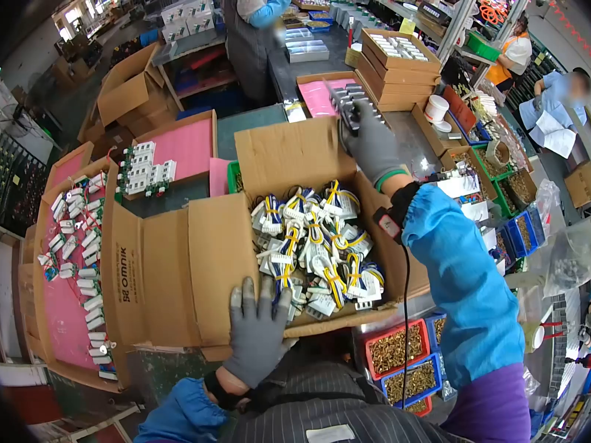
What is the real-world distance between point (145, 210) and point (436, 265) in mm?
930

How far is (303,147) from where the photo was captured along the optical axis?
41.9 centimetres

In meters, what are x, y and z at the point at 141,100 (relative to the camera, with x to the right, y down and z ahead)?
(-0.904, -0.698, 0.947)

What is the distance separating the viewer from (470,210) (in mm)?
552

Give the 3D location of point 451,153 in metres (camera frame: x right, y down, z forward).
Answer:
(0.622, -0.276, 0.721)

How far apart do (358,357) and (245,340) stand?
17.10 inches

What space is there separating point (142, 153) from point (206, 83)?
1.048m

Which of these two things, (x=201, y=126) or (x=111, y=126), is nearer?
(x=201, y=126)

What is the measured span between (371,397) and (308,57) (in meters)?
1.348

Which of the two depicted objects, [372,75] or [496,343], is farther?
[372,75]

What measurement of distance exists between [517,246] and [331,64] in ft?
3.839

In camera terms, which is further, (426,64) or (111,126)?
(111,126)

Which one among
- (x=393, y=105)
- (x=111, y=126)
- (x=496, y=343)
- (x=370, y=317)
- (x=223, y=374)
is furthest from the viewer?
(x=111, y=126)

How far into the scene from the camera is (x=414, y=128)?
82.4cm

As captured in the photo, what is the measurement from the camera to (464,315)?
19.2cm

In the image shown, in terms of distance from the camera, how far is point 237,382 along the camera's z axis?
275 mm

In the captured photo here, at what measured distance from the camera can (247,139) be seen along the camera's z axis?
0.404m

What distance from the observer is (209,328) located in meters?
0.341

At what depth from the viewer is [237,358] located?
11.84 inches

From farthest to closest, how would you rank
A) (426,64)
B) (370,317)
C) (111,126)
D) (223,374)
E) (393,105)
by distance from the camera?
(111,126) > (393,105) > (426,64) > (370,317) > (223,374)

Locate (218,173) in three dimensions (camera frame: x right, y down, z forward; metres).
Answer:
(-0.256, -0.160, 0.715)

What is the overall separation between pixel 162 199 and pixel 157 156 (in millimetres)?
209

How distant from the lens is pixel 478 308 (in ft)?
0.599
